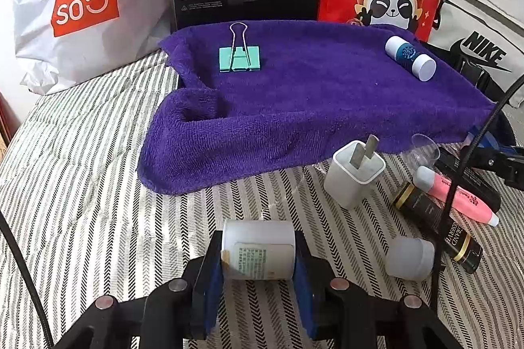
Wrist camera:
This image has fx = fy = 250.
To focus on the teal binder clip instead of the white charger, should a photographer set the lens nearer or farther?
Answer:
farther
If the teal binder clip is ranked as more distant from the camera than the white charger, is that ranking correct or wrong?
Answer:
correct
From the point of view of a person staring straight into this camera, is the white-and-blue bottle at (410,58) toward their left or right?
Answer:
left
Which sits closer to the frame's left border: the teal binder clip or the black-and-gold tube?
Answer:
the teal binder clip
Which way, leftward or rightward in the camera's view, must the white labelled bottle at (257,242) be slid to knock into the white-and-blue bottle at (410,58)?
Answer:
rightward
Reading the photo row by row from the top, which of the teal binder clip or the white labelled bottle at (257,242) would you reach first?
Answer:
the teal binder clip
